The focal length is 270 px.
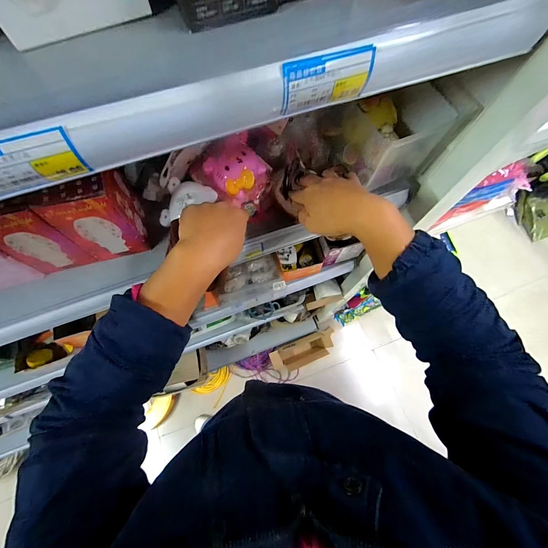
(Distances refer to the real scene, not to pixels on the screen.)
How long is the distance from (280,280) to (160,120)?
0.481m

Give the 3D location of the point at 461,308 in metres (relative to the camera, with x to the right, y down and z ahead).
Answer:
(0.193, 0.037, 0.286)

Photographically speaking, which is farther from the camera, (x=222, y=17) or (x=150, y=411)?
(x=150, y=411)

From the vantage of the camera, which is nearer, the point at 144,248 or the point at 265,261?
the point at 144,248

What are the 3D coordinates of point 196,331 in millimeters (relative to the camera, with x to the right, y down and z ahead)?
(-266, 197, 904)

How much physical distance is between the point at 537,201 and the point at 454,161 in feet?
5.967

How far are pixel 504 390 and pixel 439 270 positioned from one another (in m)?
0.123

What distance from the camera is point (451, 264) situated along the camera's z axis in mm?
300

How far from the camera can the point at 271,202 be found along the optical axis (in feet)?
1.469

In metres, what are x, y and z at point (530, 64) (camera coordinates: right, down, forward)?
(0.253, -0.206, 0.288)

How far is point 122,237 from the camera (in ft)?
1.224

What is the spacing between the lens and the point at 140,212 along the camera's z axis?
411 millimetres

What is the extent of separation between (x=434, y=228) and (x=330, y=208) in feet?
1.578

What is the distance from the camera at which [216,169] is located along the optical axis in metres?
0.401

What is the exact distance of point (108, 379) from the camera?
25.5 centimetres

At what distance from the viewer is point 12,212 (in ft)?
0.939

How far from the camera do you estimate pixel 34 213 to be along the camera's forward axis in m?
0.290

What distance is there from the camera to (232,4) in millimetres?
199

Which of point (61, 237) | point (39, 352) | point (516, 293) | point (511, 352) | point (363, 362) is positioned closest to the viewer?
point (511, 352)

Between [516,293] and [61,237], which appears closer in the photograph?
[61,237]

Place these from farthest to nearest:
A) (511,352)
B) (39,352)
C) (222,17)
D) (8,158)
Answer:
(39,352), (511,352), (222,17), (8,158)

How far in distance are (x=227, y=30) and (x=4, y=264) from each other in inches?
15.23

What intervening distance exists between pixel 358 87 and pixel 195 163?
10.93 inches
